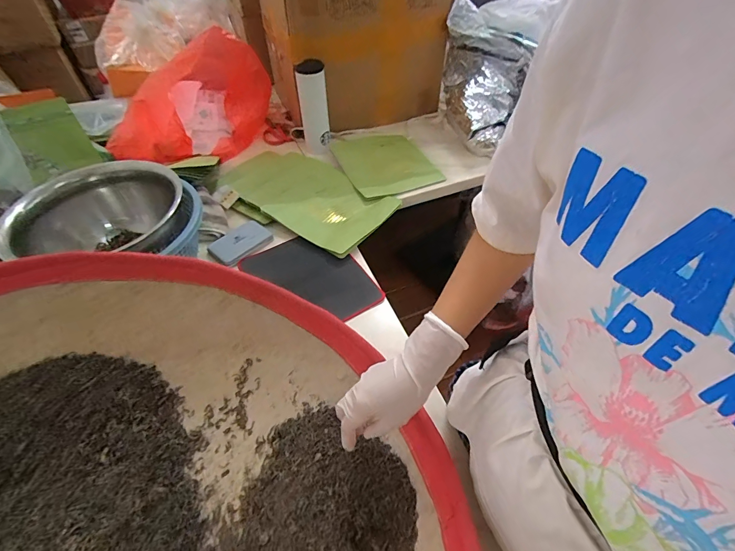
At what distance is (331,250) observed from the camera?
2.510 ft

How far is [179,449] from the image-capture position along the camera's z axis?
20.11 inches

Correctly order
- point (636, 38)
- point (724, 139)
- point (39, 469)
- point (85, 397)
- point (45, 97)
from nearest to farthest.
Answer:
point (724, 139), point (636, 38), point (39, 469), point (85, 397), point (45, 97)

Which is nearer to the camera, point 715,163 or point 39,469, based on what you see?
point 715,163

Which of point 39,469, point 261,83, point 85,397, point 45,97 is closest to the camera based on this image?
point 39,469

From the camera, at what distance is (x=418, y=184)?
902 millimetres

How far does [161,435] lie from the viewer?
51.9 centimetres

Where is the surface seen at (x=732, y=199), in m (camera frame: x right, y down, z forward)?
(0.149, -0.031, 0.151)

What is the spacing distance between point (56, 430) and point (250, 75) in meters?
0.931

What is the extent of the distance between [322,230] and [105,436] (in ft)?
1.659

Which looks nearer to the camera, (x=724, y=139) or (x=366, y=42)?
(x=724, y=139)

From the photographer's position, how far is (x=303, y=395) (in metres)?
0.553

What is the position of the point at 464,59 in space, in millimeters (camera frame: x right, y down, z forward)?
(278, -620, 1058)

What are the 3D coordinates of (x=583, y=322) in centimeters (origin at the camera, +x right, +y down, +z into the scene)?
(12.3, 2.7, 21.1)

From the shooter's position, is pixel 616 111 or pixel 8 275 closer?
pixel 616 111

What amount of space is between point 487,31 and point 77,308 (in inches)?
44.06

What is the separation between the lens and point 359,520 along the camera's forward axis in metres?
0.429

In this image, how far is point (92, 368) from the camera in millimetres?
543

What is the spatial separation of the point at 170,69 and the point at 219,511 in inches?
36.95

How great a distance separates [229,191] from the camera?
0.855 metres

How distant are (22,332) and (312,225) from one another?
503 mm

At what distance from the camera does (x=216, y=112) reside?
1.066 meters

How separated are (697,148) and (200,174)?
2.870 feet
